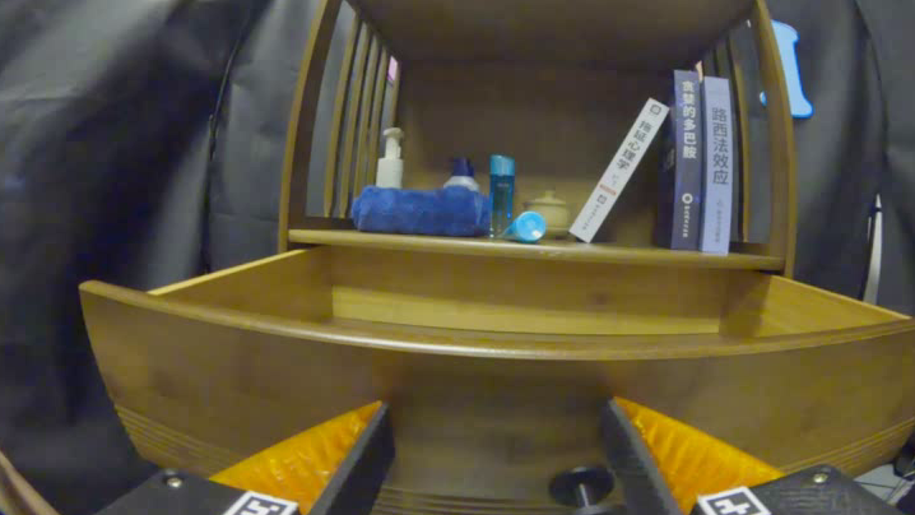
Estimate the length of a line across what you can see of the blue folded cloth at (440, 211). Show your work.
True size ≈ 16.9 cm
Edges: (352, 211), (489, 211)
Apparent size = 489 - 352 = 137 px
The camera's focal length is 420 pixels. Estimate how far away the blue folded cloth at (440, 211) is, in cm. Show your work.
Distance = focal length · true size / apparent size = 420 · 16.9 / 137 = 51.8 cm
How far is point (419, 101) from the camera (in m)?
0.721
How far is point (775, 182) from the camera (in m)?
0.395
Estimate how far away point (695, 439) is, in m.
0.106
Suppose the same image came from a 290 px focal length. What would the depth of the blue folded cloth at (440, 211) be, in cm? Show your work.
Distance = focal length · true size / apparent size = 290 · 16.9 / 137 = 35.8 cm
